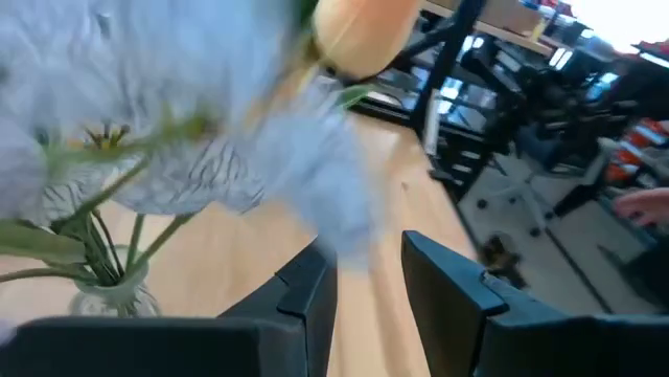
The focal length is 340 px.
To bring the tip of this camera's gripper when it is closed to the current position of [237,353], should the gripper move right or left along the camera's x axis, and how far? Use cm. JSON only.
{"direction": "left", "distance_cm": 2.1}

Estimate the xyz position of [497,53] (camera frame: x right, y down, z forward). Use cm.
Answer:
(45.9, -39.4, 96.5)

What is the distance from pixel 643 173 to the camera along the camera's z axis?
233.5cm

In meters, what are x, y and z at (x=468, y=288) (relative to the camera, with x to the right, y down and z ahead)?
(0.027, 0.019, 0.068)

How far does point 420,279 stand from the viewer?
89mm

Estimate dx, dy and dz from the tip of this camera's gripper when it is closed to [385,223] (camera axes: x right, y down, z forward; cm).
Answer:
(5.9, 2.7, 38.3)

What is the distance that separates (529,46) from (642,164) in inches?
47.92

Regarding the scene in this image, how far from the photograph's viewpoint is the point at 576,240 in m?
2.67

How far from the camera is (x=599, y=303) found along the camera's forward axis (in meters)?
2.14

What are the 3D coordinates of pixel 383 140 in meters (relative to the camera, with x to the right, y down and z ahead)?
(0.098, -0.109, 0.729)

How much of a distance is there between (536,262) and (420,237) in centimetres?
258.1

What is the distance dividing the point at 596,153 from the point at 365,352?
98.16 inches

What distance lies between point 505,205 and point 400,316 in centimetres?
271.8

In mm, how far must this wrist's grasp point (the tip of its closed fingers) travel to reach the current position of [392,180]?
504

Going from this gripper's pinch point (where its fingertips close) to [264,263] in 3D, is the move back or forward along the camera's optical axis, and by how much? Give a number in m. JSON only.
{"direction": "forward", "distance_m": 0.258}

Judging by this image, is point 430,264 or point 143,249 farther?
point 143,249

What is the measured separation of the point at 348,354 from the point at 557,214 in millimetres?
2845

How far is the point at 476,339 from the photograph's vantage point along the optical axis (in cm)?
6.1

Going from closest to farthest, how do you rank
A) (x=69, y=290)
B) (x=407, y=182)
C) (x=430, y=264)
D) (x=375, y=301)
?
(x=430, y=264), (x=69, y=290), (x=375, y=301), (x=407, y=182)

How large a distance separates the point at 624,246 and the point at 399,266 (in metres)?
3.41

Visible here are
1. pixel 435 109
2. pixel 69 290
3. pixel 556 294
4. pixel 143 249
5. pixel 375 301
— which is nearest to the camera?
pixel 69 290

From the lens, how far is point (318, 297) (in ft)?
0.23

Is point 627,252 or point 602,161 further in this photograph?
point 627,252

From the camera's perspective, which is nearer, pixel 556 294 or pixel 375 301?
pixel 375 301

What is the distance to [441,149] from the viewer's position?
0.89 meters

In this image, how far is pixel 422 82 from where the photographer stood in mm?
795

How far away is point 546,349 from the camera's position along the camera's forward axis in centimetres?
4.4
